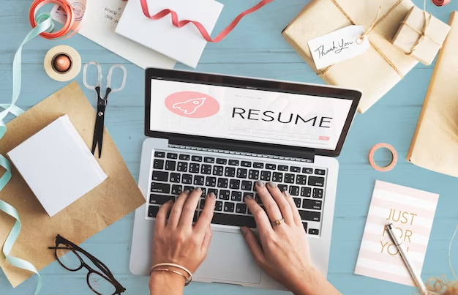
What's the camera depth reading for the wrapped gift box at (415,36) in metres?
Answer:
The camera sees the wrapped gift box at (415,36) at a depth of 0.957 m.
What's the camera depth reading for the pink striped card at (407,228) in metres?
Answer:
The camera sees the pink striped card at (407,228) at a depth of 1.002 m.
What's the camera depth reading for the scissors in metres?
Answer:
The camera sees the scissors at a depth of 0.976 m.
What's the camera depth reading for the laptop keyboard in metres?
Answer:
The camera sees the laptop keyboard at a depth of 0.976 m.
What's the camera depth reading for the laptop in metres?
Answer:
The camera sees the laptop at a depth of 0.974 m.
